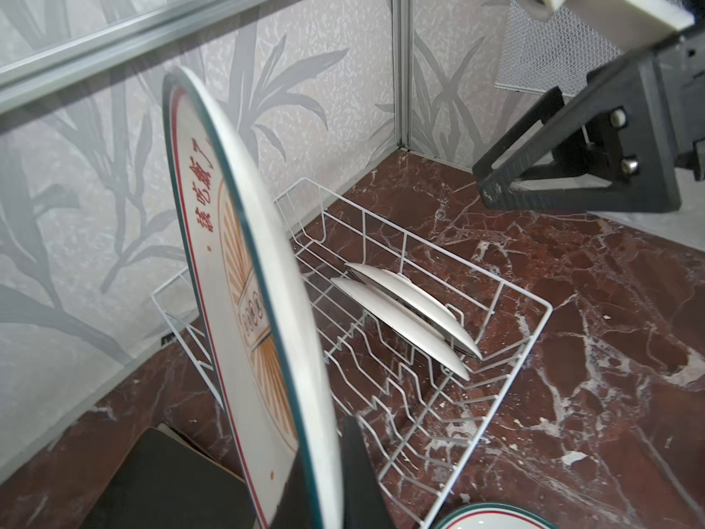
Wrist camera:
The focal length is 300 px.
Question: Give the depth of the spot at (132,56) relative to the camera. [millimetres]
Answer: 337mm

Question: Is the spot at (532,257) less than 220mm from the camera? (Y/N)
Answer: N

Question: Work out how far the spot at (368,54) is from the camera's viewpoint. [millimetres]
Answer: 659mm

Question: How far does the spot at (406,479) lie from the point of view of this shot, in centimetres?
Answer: 36.2cm

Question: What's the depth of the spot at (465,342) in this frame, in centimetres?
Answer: 31.8cm

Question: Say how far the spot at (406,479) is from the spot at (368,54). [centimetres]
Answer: 74.0cm

